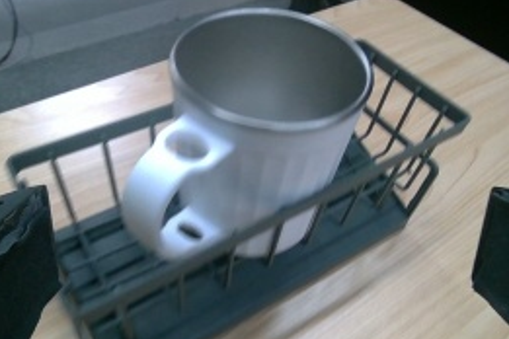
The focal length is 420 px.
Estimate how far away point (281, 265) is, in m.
0.272
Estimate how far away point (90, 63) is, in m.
1.538
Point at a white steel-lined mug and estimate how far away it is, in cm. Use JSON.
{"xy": [274, 73], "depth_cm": 22.3}
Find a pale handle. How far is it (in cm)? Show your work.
Position in the image: (188, 150)
Opposite edges: (167, 258), (183, 117)
Span in pixels = √((183 - 167)² + (258 - 117)²) = 142 px
Real span ≈ 6.3 cm
Distance from the camera = focal length × real span / span in pixels = 420 × 6.3 / 142 = 18.6 cm
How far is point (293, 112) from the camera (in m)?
0.224
